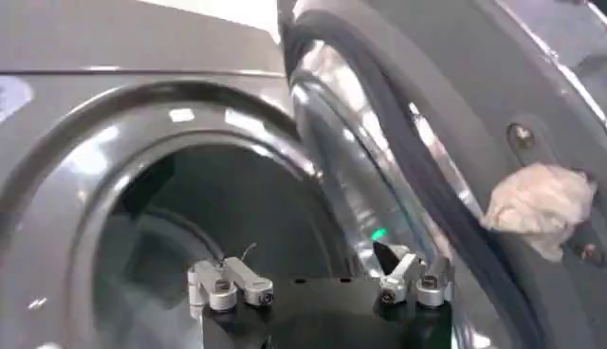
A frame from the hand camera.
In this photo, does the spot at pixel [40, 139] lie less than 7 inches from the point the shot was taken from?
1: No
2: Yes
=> 1
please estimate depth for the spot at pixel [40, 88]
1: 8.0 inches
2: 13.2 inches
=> 2
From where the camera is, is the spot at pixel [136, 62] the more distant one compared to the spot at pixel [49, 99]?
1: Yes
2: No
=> 1
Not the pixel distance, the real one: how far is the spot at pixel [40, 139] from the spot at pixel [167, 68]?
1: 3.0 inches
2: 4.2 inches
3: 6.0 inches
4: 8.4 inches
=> 4
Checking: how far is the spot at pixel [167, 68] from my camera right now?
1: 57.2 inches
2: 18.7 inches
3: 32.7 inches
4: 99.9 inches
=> 2
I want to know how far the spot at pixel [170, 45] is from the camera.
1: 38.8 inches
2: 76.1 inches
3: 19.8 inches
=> 3
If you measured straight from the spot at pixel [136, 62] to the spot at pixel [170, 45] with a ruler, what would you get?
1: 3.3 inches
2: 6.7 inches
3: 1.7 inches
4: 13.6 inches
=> 1
